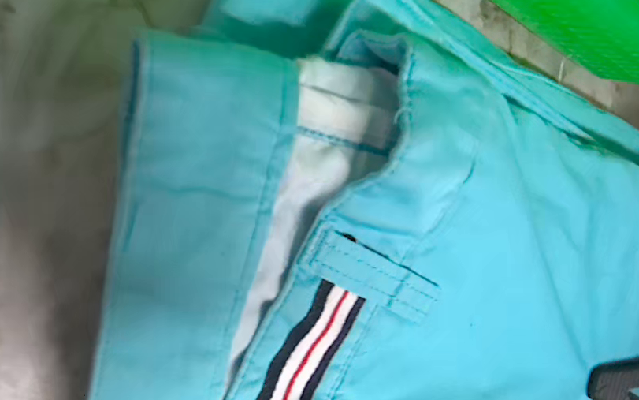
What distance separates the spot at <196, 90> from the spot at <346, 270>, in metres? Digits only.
0.064
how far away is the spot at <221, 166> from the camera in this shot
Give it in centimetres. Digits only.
13.1
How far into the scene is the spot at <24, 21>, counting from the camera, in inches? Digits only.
4.9
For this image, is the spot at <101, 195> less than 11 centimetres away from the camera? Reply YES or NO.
NO
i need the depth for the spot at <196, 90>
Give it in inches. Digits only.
5.0
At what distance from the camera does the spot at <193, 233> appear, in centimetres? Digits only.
13.0
